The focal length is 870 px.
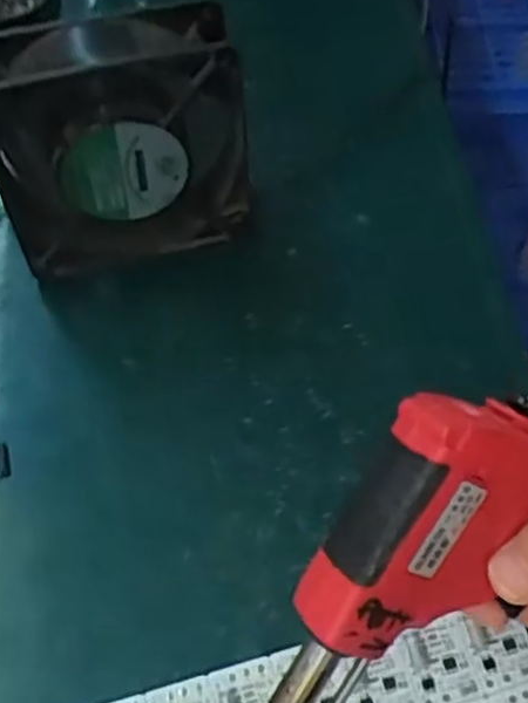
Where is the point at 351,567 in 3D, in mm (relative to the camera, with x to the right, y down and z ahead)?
(26, 65, 259)

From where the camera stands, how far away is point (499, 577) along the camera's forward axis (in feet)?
0.875

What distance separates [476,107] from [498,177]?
0.096 meters

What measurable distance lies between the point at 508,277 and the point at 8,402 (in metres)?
0.808

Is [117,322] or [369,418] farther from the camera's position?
[117,322]

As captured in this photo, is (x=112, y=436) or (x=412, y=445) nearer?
(x=412, y=445)

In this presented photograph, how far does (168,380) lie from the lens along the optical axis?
17.32 inches

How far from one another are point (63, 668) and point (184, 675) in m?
0.049

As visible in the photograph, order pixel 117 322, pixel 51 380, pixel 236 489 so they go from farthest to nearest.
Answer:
pixel 117 322, pixel 51 380, pixel 236 489

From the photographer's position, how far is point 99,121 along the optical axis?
410mm

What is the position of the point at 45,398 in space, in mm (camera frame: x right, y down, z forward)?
(-106, 23, 427)

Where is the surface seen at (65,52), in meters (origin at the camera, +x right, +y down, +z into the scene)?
(-0.087, -0.132, 0.395)

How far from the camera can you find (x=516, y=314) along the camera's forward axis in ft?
3.786

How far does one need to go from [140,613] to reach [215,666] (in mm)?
40

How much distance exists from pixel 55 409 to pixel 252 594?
136 mm

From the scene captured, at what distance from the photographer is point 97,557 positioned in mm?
378

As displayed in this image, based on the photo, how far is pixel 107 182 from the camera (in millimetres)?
424

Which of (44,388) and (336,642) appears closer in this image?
(336,642)

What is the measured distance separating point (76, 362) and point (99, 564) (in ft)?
0.383

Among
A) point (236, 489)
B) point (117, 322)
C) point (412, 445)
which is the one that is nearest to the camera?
point (412, 445)

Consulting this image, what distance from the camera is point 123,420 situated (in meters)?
0.423

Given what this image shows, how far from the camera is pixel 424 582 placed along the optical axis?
0.865 ft

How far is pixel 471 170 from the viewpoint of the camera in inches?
37.06
